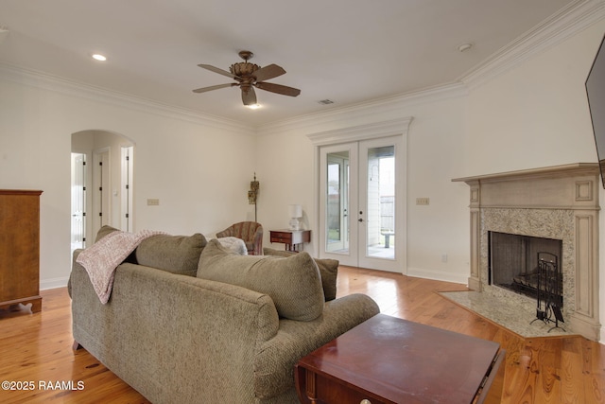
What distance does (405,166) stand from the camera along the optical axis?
4.97 meters

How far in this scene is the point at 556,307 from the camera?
285cm

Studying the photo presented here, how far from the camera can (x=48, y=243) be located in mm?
4141

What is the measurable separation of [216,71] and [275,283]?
2489mm

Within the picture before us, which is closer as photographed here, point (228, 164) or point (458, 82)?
point (458, 82)

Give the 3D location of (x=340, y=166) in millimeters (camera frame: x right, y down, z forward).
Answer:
(705, -644, 5840)

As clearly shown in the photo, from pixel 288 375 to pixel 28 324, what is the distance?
3121 mm

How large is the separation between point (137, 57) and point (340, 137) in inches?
131

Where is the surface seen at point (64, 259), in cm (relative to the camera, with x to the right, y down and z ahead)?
(-321, 78, 429)

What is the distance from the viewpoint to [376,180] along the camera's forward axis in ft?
17.6

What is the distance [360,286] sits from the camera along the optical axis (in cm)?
432

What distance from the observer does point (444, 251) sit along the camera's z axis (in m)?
4.61

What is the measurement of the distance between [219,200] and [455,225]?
166 inches

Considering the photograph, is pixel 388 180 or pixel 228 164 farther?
pixel 228 164

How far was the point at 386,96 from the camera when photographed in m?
5.01

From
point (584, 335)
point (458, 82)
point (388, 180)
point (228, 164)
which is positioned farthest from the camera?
point (228, 164)

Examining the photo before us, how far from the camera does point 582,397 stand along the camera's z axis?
185 centimetres

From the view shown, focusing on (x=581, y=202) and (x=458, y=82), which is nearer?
(x=581, y=202)

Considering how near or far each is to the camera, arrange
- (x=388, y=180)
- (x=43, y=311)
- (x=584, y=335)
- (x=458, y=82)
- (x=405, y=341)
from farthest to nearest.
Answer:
(x=388, y=180) → (x=458, y=82) → (x=43, y=311) → (x=584, y=335) → (x=405, y=341)

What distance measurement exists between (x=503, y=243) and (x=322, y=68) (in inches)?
119

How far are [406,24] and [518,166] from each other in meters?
1.97

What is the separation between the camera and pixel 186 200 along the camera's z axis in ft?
18.8

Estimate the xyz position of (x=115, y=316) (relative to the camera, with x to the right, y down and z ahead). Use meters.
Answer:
(-1.11, 0.68, 1.88)
